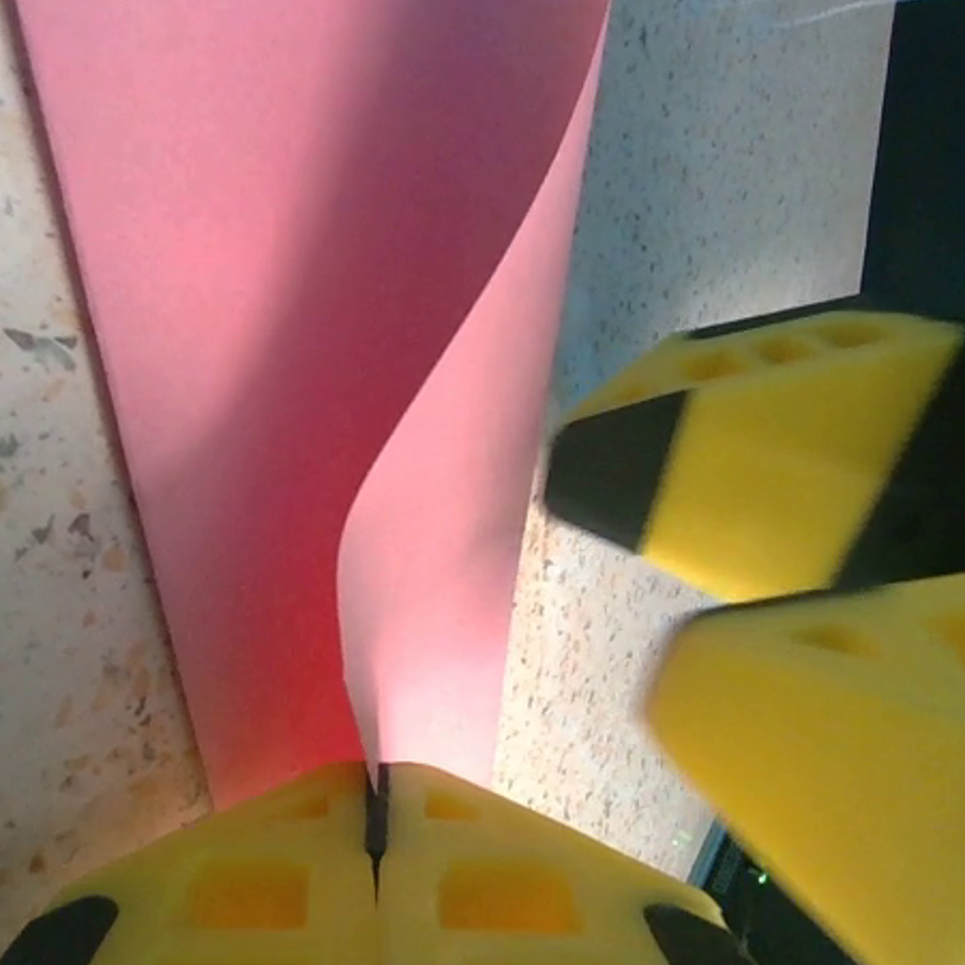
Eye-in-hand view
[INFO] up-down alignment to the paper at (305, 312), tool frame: Up: 5 centimeters.
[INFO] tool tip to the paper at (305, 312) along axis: 2 centimeters.
